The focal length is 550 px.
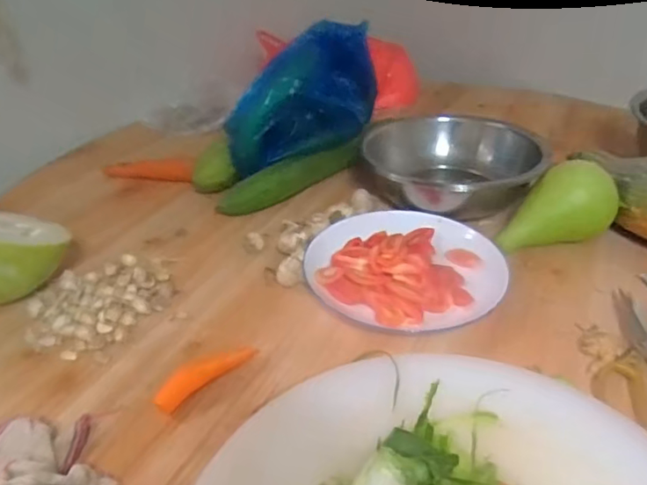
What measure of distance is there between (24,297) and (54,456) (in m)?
0.261

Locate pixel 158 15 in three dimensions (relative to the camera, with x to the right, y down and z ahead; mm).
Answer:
(-333, -460, 1120)

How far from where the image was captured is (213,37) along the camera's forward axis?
1177 millimetres

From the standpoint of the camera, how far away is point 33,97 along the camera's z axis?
1.045 meters

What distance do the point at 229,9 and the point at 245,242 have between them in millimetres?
638

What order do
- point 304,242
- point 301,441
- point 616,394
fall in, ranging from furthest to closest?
point 304,242
point 616,394
point 301,441

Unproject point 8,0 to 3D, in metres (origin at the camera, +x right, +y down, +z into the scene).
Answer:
(-0.537, -0.412, 0.943)

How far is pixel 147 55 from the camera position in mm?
1132

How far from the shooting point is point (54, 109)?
1.074 meters

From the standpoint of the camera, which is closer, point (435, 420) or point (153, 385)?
point (435, 420)

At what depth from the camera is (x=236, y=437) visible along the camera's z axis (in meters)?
0.462

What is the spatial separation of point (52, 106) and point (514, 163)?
0.861 meters

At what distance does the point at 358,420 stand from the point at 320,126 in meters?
0.549

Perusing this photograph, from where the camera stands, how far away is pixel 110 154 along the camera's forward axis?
1.144m

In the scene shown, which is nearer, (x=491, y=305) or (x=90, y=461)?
(x=90, y=461)

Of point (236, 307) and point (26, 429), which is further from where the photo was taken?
point (236, 307)

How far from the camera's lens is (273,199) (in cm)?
87.7

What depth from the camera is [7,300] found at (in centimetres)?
65.6

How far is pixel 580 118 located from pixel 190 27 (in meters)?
0.809

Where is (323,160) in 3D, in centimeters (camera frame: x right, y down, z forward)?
(-0.1, -13.5, 90.8)

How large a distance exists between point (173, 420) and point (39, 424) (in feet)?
0.391

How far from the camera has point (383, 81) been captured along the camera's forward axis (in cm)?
124.1

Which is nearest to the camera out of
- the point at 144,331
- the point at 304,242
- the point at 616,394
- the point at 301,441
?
the point at 301,441
